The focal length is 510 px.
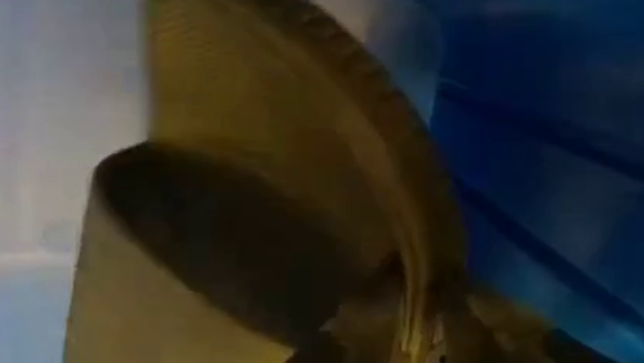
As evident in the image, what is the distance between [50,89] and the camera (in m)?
0.201

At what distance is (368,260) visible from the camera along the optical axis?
11.5 cm

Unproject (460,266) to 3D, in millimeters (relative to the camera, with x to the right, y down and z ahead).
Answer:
(28, 17, 100)

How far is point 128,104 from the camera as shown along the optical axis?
204 millimetres

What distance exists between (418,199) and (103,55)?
5.83 inches

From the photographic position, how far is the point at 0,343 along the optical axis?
228 millimetres

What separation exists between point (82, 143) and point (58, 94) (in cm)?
1.9

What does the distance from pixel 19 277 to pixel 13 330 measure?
0.025m

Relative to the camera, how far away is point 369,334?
7.2 centimetres

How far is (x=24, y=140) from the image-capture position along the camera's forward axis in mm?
205

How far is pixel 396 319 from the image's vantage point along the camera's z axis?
7.9cm

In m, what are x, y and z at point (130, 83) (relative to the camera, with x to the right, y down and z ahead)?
(-0.071, -0.037, 0.202)

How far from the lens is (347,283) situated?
0.117m

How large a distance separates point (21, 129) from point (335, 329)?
0.176 meters
